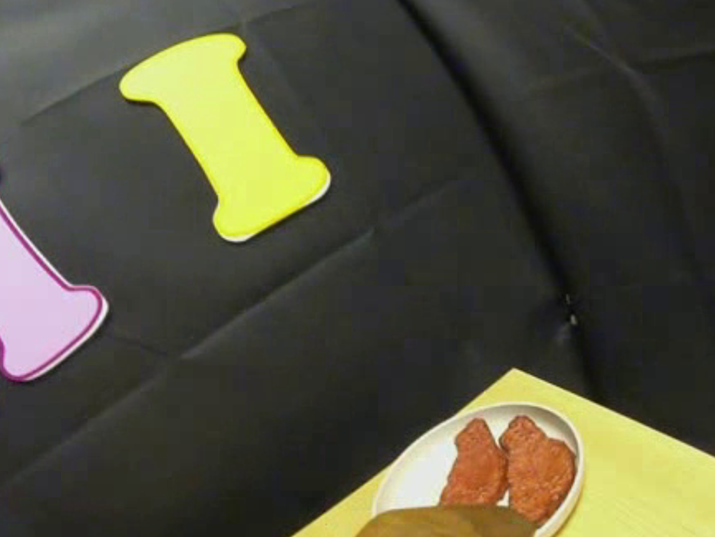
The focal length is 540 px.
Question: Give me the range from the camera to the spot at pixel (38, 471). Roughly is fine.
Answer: 50cm

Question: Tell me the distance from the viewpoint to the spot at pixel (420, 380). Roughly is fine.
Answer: 75cm

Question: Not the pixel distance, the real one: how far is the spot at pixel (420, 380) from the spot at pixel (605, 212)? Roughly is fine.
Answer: 41cm

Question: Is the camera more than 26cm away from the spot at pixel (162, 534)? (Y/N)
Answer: Y

